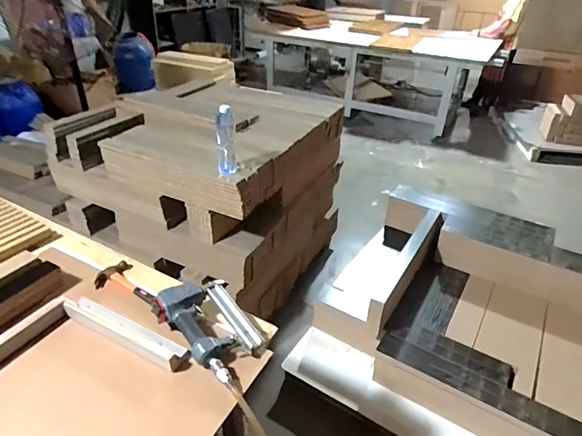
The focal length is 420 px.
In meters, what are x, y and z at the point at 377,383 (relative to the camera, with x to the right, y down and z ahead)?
(0.333, 0.641, 1.608)

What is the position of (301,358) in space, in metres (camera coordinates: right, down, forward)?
(0.044, 0.587, 1.731)

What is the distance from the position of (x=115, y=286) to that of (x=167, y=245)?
26.07 inches

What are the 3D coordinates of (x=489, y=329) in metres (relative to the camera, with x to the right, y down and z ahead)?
(0.793, 0.445, 1.659)

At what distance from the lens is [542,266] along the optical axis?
69.74 inches

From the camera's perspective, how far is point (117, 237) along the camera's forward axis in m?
1.91

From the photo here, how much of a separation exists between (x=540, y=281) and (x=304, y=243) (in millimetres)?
1041

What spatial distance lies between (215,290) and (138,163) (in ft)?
2.64

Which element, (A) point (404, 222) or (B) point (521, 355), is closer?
(B) point (521, 355)

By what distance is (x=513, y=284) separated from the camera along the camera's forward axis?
1.82m

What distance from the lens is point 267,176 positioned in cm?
158.4

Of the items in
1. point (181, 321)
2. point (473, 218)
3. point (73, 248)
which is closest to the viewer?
point (181, 321)

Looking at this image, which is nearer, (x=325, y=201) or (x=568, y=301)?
(x=568, y=301)

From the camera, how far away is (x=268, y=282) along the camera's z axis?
1795 mm

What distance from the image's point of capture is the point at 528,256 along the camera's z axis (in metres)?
1.79

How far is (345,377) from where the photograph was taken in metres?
1.66

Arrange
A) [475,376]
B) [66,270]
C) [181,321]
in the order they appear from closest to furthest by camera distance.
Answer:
1. [181,321]
2. [66,270]
3. [475,376]

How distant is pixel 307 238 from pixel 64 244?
1.08 meters

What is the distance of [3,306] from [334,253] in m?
1.84

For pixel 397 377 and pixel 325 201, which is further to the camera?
pixel 325 201

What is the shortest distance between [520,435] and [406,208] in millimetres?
1131

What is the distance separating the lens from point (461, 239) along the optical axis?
6.371ft

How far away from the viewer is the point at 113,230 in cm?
190.4
